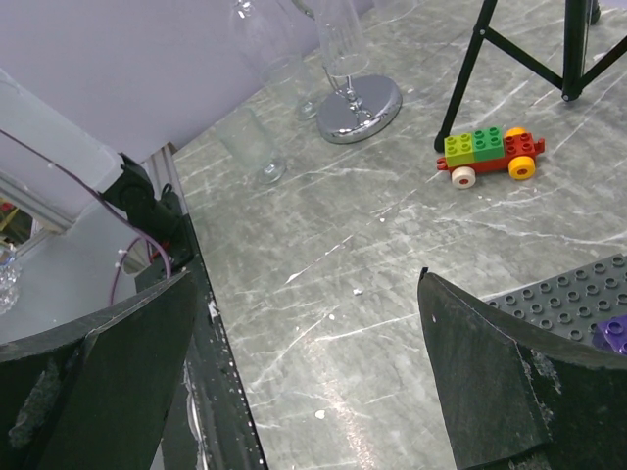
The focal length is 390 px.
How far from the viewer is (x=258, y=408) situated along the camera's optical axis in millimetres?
429

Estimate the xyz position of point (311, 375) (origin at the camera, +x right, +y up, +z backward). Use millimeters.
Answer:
(-11, -157, -424)

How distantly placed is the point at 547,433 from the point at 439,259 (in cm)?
38.3

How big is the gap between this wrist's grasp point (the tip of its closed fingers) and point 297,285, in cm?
35.8

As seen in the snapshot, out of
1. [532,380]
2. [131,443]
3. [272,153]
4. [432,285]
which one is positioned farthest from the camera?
[272,153]

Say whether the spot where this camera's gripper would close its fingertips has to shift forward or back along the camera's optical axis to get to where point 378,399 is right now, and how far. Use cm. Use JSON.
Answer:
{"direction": "forward", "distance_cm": 23.0}

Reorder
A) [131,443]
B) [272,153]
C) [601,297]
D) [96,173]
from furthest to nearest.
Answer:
[272,153], [96,173], [601,297], [131,443]

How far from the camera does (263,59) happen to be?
61.5cm

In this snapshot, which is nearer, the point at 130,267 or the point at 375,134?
the point at 375,134

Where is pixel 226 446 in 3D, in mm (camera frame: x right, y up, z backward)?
(-103, -233, -417)

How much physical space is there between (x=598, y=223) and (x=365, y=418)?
30.3 cm

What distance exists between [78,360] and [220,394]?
0.421 metres

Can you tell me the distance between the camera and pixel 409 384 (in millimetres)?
375

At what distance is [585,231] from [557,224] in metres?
0.025

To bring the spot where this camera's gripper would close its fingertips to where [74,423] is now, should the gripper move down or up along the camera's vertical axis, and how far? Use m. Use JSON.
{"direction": "down", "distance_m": 0.020}

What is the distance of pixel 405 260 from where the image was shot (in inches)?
17.88

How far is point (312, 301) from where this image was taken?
1.572 feet

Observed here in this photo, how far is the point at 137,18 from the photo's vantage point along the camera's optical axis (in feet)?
2.370

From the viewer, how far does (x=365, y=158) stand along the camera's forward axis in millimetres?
583

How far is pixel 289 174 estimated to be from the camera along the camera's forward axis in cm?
64.2

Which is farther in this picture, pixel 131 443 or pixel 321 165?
pixel 321 165

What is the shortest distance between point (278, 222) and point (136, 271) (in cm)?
28.3

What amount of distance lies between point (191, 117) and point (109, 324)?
872 millimetres

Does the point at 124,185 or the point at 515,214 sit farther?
the point at 124,185

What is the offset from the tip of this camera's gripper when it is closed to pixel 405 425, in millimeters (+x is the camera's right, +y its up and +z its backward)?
(84, -161, -206)

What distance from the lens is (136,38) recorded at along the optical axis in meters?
0.741

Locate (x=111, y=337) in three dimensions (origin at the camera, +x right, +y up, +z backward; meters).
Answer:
(-0.049, -0.024, -0.089)
